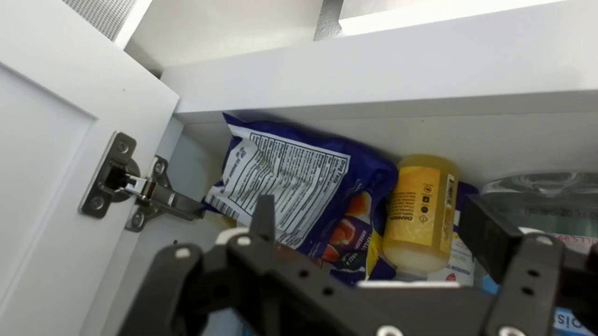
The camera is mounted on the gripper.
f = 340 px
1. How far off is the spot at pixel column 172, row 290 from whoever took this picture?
~0.09 m
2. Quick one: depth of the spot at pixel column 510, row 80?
~0.18 m
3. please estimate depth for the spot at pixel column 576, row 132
~0.19 m
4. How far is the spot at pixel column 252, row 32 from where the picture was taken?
~0.49 m
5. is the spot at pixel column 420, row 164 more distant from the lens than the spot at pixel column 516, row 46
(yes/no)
yes
